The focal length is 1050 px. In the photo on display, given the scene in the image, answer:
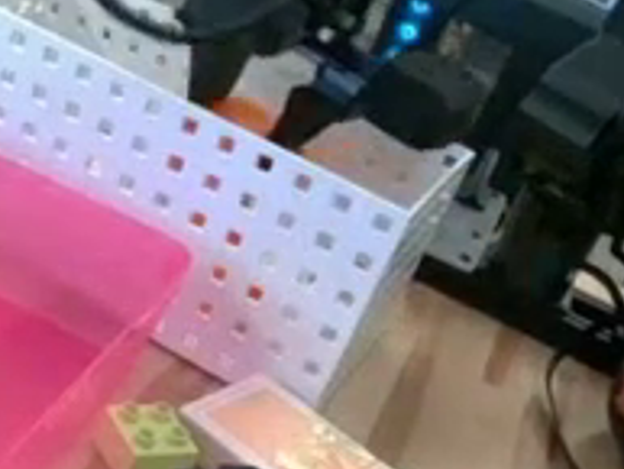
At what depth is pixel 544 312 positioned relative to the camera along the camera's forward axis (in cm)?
73.2

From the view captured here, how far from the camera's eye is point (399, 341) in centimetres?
64.7

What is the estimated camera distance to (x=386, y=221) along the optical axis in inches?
18.29

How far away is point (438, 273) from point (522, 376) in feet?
0.337

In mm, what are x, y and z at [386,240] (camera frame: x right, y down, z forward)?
(30, 4, 467)

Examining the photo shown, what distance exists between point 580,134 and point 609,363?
15.3 centimetres

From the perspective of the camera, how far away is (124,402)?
1.430 ft

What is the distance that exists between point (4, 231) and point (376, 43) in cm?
20.7

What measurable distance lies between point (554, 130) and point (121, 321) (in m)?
0.316

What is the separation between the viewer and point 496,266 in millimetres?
737

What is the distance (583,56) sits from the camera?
2.277 feet

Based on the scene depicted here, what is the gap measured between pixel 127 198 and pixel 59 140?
46 mm

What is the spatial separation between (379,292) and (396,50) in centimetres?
12.1

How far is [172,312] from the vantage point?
51.3 centimetres

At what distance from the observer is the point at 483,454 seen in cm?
56.8

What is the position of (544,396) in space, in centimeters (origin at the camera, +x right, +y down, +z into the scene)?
(13.6, 9.8, 65.6)

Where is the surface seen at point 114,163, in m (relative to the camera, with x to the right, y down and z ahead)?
(-0.096, -0.034, 0.502)

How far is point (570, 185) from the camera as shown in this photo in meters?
0.705
